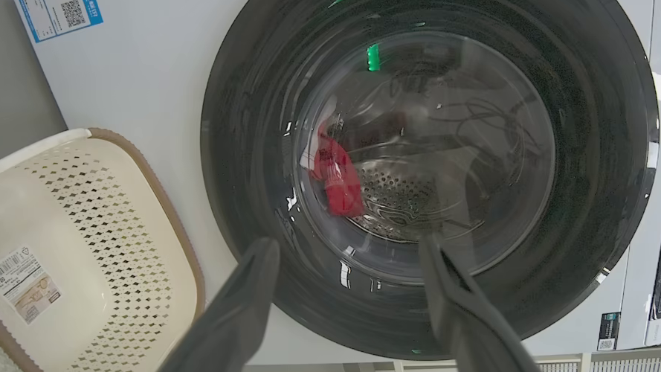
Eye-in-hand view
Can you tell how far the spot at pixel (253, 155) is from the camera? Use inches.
About 15.6 inches
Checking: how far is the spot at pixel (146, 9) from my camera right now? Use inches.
About 15.4 inches
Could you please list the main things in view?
Washing machine, red cloth, cream basket, labels, gripper fingers
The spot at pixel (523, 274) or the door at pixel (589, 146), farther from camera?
The spot at pixel (523, 274)
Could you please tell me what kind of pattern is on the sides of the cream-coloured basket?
Rows of small cut-out holes
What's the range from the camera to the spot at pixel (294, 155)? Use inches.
About 16.8 inches
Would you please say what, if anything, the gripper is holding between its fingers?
Nothing
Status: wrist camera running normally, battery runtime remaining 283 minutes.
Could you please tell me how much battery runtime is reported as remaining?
The reported remaining battery runtime is 283 minutes.
